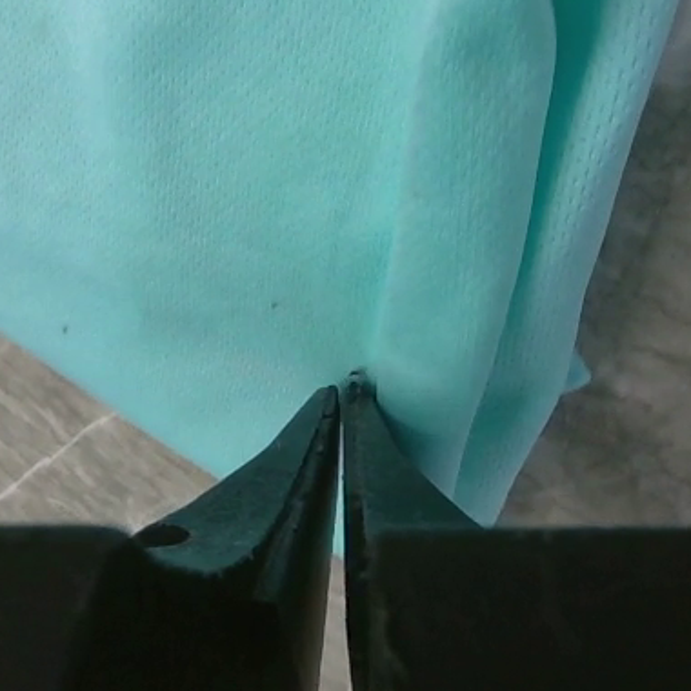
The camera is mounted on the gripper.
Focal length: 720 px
**Question:** The t-shirt seen at <244, 139>, left of the hand or right of it?
**Answer:** The answer is left.

**Question:** How far must I push the gripper forward so the fingertips line up with the t-shirt seen at <244, 139>?
**Answer:** I'd say 18mm.

